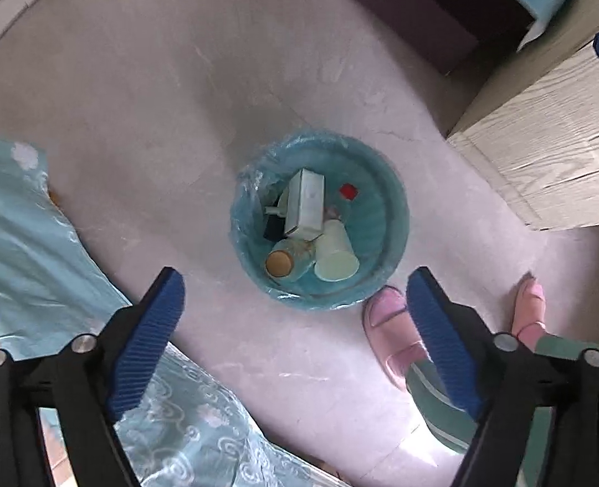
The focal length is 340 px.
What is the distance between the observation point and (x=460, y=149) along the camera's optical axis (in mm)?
665

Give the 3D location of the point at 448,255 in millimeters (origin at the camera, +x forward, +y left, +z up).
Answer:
(708, -328, -35)

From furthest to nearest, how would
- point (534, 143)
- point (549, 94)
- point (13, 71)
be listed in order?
point (13, 71), point (534, 143), point (549, 94)

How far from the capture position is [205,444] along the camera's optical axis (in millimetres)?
389

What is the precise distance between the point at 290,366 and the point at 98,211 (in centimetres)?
54.2

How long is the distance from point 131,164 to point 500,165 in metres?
0.795

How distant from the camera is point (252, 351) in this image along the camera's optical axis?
694 mm

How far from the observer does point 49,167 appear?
662mm

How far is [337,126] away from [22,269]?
651 mm

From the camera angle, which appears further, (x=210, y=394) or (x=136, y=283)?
(x=136, y=283)

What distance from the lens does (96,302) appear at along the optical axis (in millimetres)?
489

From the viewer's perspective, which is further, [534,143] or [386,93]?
[386,93]

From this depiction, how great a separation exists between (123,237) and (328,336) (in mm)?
491

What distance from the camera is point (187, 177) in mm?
692

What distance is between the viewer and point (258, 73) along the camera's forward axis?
692 millimetres

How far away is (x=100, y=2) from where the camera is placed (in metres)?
0.636

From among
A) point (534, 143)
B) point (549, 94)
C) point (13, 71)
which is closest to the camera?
point (549, 94)

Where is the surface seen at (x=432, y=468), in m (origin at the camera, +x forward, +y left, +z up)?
(0.714, -0.347, -0.615)

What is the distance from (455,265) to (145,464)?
2.259 feet

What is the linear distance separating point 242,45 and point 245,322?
24.08 inches

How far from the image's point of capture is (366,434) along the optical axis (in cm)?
70.5

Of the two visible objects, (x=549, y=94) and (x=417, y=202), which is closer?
(x=549, y=94)

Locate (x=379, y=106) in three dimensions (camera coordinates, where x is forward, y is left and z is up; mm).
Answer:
(706, -183, 303)
